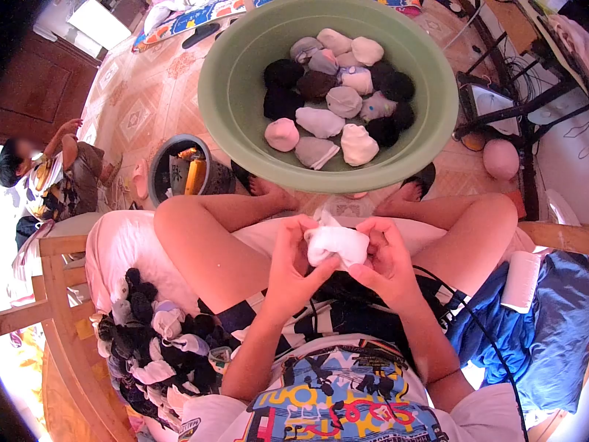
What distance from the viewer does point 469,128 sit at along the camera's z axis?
76.4 centimetres

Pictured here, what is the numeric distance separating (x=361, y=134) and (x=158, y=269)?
2.119 ft

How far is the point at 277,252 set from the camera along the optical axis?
0.897 ft

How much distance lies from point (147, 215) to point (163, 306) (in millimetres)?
286

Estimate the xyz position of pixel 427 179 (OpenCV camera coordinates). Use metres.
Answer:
(0.537, -0.173, 0.797)

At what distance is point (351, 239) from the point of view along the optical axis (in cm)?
26.2

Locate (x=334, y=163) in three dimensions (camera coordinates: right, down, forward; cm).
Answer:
(8.4, -12.2, 46.3)

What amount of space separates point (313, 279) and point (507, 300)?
584 millimetres

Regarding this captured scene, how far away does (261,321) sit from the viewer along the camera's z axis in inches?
11.24

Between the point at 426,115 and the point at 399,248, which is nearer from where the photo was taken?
the point at 399,248

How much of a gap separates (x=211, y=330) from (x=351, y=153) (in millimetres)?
534

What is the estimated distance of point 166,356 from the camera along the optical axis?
1.458 feet

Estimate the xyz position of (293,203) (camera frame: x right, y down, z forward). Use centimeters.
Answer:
(-0.2, -6.4, 83.6)

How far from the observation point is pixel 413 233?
1.541 feet

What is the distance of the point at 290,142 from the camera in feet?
1.451

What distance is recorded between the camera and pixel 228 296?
1.367 ft

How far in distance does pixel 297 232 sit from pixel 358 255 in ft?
0.274

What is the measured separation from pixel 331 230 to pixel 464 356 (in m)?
0.492

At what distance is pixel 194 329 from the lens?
507 mm
